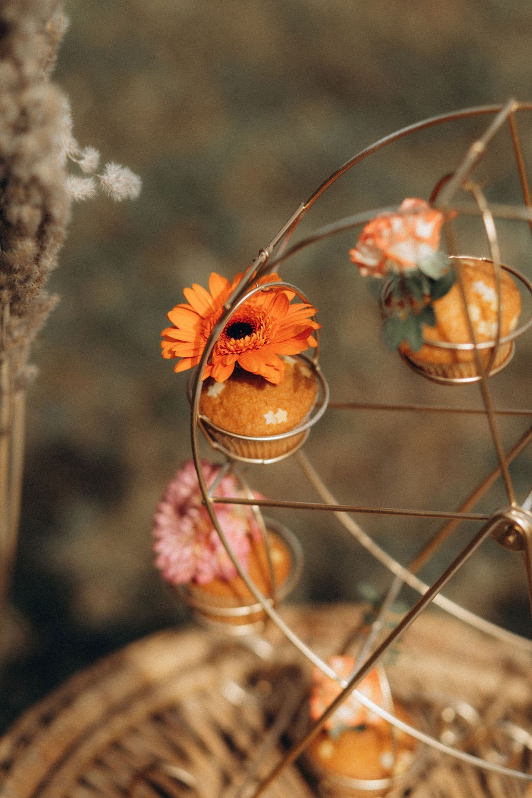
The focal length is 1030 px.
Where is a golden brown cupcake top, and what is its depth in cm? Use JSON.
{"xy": [476, 309], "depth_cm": 51.6}
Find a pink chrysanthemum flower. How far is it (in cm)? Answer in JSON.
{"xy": [198, 531], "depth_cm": 61.3}
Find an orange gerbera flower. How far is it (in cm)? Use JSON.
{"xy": [241, 331], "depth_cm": 51.0}
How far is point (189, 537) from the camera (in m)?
0.611
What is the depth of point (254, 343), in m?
0.501
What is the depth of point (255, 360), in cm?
49.7
